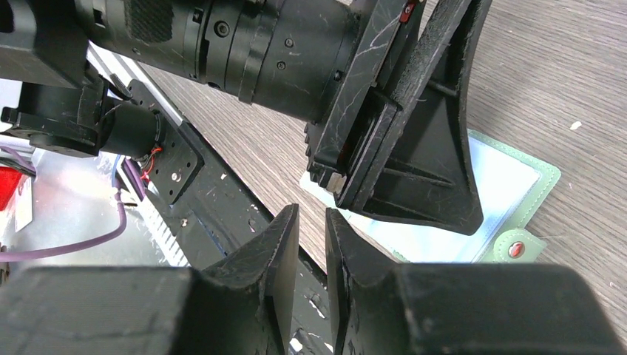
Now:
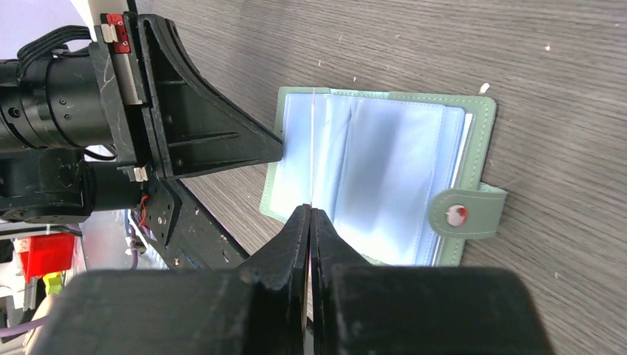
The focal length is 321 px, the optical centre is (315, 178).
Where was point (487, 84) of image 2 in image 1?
[579, 123]
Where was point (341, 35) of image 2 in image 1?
hidden
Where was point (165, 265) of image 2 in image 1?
[164, 225]
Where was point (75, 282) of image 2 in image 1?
on the gripper
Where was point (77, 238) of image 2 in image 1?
[26, 177]
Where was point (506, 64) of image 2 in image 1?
[599, 111]
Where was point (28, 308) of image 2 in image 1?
out of view
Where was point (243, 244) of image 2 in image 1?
hidden
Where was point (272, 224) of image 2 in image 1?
[320, 203]
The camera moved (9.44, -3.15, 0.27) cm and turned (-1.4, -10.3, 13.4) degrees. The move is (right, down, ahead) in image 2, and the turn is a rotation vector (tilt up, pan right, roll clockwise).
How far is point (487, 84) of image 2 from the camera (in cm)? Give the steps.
In image 1: (579, 123)
Lens distortion: small
Corrected for the turn = (579, 123) rotated by (1.4, 10.3, -13.4) degrees = (669, 24)
Parallax in x = 669 - 487 = 182 px
Pixels from centre = 669 - 315 = 354 px
Depth = (focal length * move right - pixels from centre * move ahead) / parallax = (321 * 9.44 - 354 * 0.27) / 182 = (3030.24 - 95.58) / 182 = 2934.66 / 182 = 16.1 cm
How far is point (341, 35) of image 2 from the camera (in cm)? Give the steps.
In image 1: hidden, so can't triangulate
Depth ~ 21.7 cm
